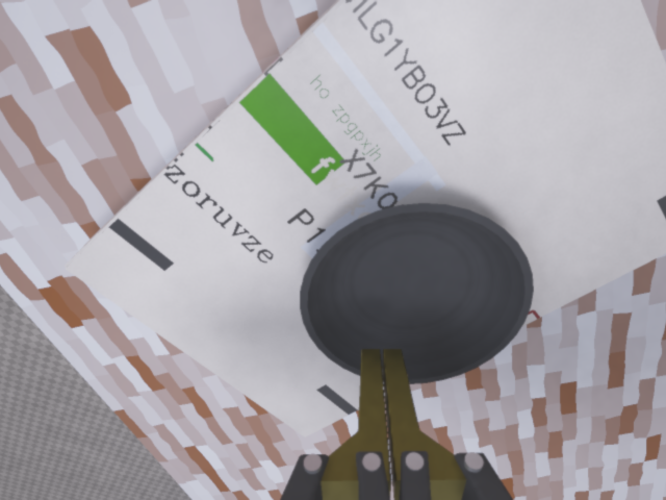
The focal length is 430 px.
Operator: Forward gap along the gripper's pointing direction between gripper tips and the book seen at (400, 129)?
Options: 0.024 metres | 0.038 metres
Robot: 0.038 metres
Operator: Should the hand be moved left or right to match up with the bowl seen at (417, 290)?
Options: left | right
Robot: right
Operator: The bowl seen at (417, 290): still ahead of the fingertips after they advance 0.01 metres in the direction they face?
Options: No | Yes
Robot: Yes
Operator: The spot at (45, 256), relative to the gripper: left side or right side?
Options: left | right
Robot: left
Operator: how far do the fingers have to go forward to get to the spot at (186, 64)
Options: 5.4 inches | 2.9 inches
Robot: 2.9 inches
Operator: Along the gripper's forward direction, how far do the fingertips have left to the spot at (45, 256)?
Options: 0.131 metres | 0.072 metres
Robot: 0.072 metres
